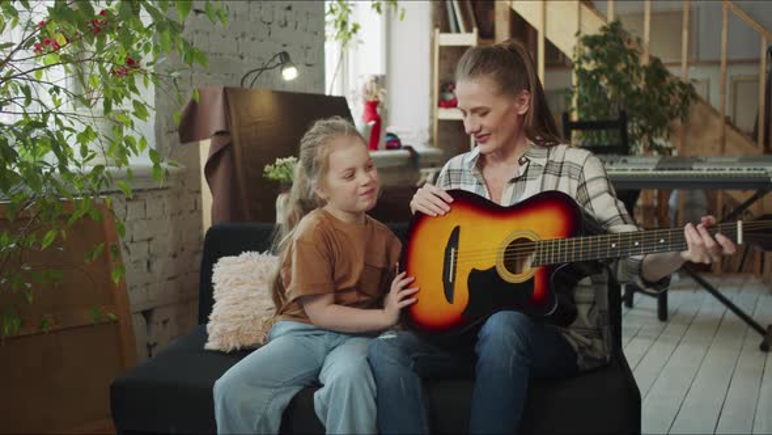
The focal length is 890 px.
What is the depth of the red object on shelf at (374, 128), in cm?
487.5
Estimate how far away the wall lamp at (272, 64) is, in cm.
386.7
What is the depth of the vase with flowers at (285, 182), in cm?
318.9
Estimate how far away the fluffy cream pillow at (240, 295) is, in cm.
223.6
